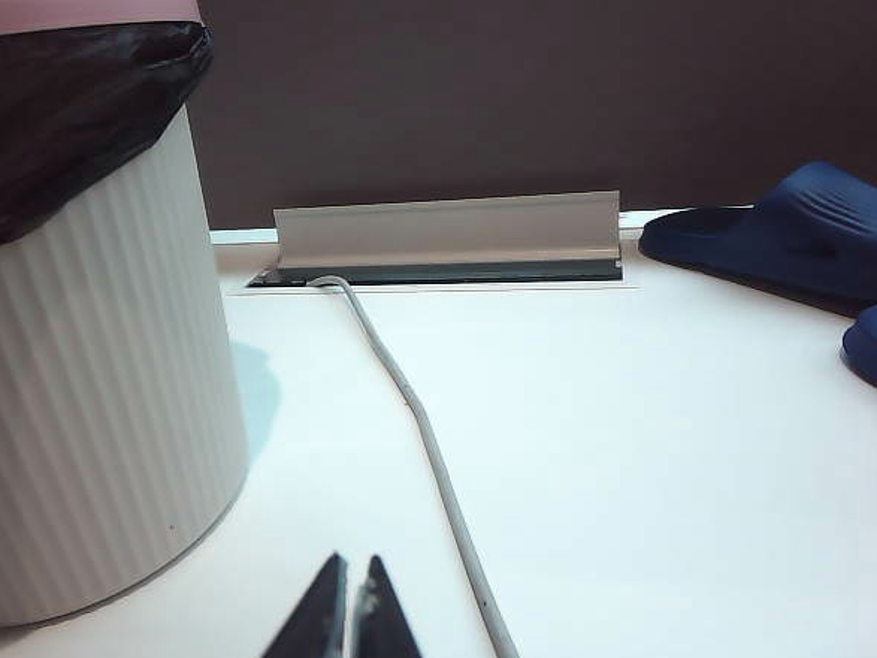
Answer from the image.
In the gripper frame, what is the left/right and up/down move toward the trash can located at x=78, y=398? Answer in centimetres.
13.7 cm to the left, 10.2 cm down

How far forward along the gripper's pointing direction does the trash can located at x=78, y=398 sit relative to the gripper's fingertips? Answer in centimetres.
approximately 16.1 cm

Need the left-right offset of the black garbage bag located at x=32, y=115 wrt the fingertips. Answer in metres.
0.130 m to the left

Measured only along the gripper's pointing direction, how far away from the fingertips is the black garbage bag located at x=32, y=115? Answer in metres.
approximately 0.176 m

